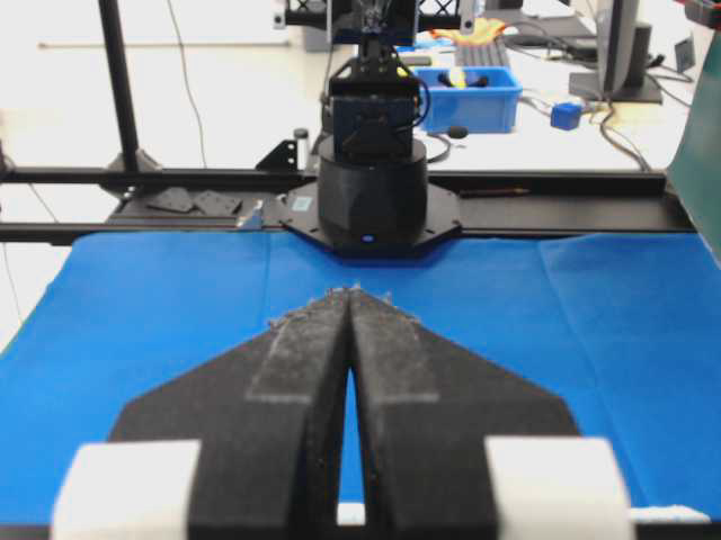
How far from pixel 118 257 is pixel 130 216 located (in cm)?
10.6

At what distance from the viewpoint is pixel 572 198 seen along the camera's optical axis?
3.056 ft

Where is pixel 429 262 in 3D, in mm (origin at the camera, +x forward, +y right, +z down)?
(773, 78, -19)

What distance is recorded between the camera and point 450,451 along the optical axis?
0.09m

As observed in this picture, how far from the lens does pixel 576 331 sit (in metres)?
0.67

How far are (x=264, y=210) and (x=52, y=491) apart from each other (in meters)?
0.78

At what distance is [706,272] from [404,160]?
13.42 inches

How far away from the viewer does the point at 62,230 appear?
82.3 centimetres

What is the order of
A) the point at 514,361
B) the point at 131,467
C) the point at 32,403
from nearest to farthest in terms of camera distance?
the point at 131,467 → the point at 514,361 → the point at 32,403

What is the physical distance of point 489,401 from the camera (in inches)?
3.46

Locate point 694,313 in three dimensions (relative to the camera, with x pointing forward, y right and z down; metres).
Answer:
(0.705, 0.326, 0.032)

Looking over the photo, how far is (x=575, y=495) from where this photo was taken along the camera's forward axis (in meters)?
0.08

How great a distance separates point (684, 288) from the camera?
0.74m

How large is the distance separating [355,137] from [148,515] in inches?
26.89

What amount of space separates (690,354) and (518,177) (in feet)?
1.20

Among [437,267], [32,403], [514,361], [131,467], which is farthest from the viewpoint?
[437,267]

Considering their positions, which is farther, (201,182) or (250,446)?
(201,182)

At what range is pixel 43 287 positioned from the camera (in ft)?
2.54

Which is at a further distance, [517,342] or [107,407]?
[517,342]

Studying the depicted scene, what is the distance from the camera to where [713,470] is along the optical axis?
526mm

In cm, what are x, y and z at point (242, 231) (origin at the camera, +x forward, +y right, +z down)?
(81.7, -12.6, -5.5)

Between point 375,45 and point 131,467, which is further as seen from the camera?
point 375,45

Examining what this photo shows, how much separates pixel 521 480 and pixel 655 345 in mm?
633
